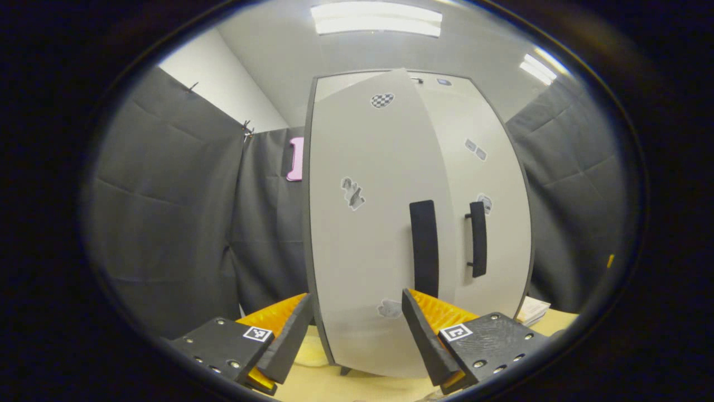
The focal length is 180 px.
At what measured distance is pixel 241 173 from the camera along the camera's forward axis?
0.909 meters

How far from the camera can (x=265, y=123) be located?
5.978ft

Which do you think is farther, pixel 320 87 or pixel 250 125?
pixel 250 125

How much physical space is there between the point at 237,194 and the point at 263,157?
302 millimetres

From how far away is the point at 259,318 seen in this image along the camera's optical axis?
3.25 inches

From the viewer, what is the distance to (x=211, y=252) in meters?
0.622

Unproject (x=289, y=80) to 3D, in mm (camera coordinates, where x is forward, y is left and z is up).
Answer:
(1671, 865, 1805)

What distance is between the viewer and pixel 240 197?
856mm

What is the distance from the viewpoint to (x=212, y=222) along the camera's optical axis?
67.8 centimetres

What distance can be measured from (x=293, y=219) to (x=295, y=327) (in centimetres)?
81.2

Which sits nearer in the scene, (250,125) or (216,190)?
(216,190)

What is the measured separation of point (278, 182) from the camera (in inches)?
35.83

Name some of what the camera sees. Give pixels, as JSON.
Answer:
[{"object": "cabinet", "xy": [413, 223]}]

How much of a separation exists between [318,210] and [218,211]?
782mm

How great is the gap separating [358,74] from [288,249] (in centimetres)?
86.2

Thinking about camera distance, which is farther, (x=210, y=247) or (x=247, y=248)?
(x=247, y=248)

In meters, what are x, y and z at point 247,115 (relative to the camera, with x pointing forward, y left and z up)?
(1.456, 1.191, 1.091)

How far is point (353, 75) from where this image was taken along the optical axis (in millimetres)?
388
